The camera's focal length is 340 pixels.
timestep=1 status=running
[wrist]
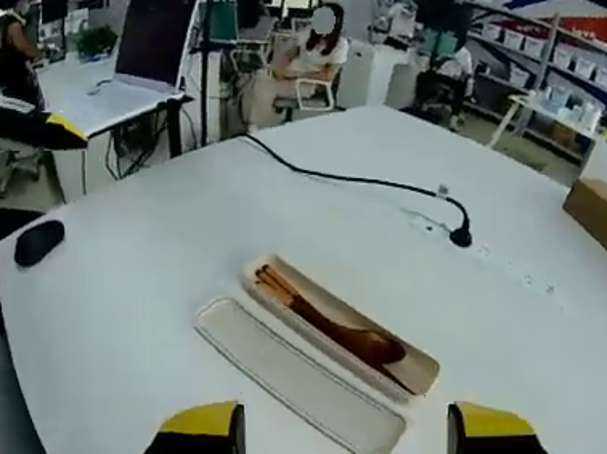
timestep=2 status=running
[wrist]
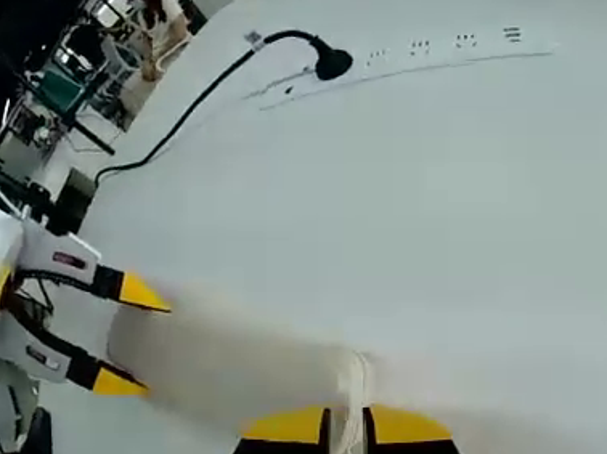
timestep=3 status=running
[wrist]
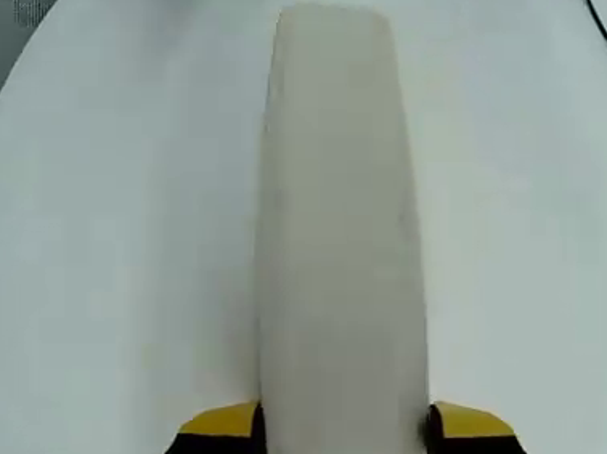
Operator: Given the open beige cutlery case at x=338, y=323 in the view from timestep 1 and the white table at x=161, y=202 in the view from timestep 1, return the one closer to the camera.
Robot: open beige cutlery case
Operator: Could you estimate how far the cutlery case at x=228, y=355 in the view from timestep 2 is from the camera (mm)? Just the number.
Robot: 218
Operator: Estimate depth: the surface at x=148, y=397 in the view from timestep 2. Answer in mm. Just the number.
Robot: 247
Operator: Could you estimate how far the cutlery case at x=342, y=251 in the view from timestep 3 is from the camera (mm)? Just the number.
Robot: 112
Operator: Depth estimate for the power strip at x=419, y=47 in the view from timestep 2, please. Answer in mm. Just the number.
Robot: 269
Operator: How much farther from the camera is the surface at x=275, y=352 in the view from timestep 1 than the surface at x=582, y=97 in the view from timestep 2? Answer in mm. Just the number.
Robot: 159
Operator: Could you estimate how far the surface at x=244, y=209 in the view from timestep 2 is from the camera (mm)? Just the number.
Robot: 280
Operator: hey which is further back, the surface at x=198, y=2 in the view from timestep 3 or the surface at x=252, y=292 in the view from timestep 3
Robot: surface at x=198, y=2 in the view from timestep 3
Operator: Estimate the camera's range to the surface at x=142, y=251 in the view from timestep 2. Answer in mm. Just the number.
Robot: 356
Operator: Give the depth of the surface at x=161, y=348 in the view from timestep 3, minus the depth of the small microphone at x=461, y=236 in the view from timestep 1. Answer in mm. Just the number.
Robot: -362
